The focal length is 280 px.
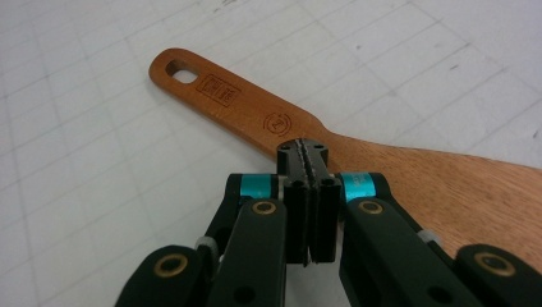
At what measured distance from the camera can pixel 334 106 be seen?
0.12m

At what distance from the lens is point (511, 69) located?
124 mm

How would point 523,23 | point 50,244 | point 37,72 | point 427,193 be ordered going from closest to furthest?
point 427,193 → point 50,244 → point 523,23 → point 37,72

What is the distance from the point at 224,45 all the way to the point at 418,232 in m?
0.13

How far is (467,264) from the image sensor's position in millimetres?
52

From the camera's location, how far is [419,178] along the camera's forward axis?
93mm

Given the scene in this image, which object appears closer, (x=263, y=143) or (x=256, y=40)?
(x=263, y=143)

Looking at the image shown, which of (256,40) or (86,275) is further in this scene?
(256,40)

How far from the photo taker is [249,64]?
14.1 cm

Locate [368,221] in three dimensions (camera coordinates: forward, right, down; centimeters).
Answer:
(6.3, 2.2, 1.6)

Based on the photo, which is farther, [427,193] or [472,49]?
[472,49]

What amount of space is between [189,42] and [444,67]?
5.10 inches

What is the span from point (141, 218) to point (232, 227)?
0.196ft

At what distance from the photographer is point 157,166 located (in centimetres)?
12.2

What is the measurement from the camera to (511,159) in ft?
0.35

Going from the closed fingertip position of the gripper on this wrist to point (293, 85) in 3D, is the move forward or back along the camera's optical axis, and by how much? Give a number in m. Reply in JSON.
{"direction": "forward", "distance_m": 0.020}

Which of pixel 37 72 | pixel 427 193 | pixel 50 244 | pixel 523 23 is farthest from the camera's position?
pixel 37 72

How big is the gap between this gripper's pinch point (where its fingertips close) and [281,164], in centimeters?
2.1

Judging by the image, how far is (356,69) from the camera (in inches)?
5.22

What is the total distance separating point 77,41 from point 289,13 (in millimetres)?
127

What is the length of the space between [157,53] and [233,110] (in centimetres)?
6.4

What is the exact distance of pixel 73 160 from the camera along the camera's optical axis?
0.422ft

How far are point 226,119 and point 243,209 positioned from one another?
64 mm

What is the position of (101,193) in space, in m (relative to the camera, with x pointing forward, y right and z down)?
(0.119, -0.073, 0.018)

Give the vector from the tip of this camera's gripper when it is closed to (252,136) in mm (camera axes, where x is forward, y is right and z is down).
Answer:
(5, -17, -14)

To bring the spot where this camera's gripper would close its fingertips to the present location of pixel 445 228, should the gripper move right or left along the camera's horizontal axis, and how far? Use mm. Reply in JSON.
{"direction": "right", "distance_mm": 46}

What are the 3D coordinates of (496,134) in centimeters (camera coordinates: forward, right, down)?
(11.1, 9.1, -0.7)
